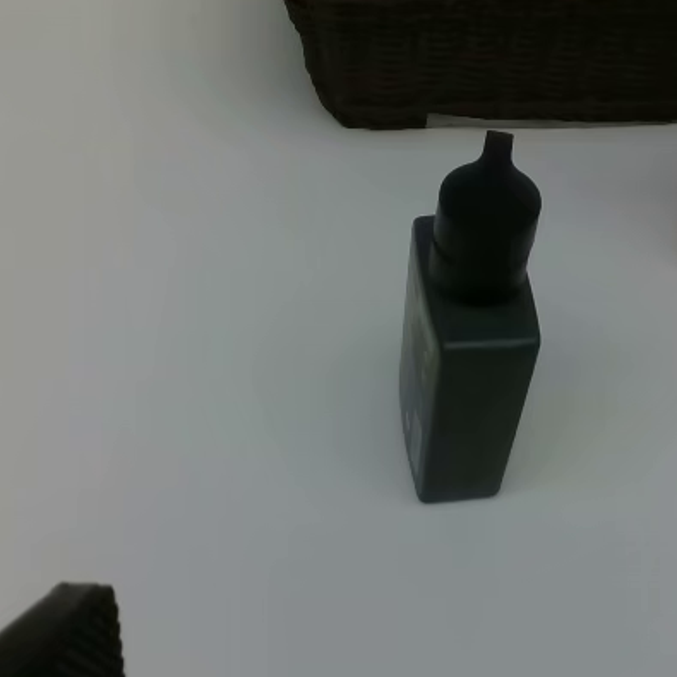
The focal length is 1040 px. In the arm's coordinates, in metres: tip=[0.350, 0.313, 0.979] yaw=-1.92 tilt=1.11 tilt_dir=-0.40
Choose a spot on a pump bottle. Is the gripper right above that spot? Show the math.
Pump bottle: pixel (470, 340)
Going straight down, the gripper lands: below the picture
Error right in the picture ≈ 0.031 m
Error up in the picture ≈ 0.160 m
Picture right, in the arm's axes = (cos(yaw), sin(yaw)) = (cos(-1.92), sin(-1.92)) = (-0.342, -0.940)
Picture up, in the arm's axes = (-sin(yaw), cos(yaw)) = (0.940, -0.342)
Move = error right × picture right + error up × picture up = 0.031 × (-0.342, -0.940) + 0.160 × (0.940, -0.342) = (0.140, -0.084) m
Target = tip + move = (0.350, 0.313) + (0.140, -0.084) = (0.490, 0.229) m
Distance to move = √(0.140² + (-0.084)²) = 0.163 m
Lined up (within 0.02 m)? 0.163 ≥ 0.02, so no
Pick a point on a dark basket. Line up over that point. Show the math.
Dark basket: pixel (569, 17)
Going straight down, the gripper lands: below the picture
Error right in the picture ≈ 0.090 m
Error up in the picture ≈ 0.372 m
Picture right, in the arm's axes = (cos(yaw), sin(yaw)) = (cos(-1.92), sin(-1.92)) = (-0.342, -0.940)
Picture up, in the arm's axes = (-sin(yaw), cos(yaw)) = (0.940, -0.342)
Move = error right × picture right + error up × picture up = 0.090 × (-0.342, -0.940) + 0.372 × (0.940, -0.342) = (0.319, -0.212) m
Target = tip + move = (0.350, 0.313) + (0.319, -0.212) = (0.669, 0.101) m
Distance to move = √(0.319² + (-0.212)²) = 0.383 m
Already lined up (within 0.02 m)? 0.383 ≥ 0.02, so no
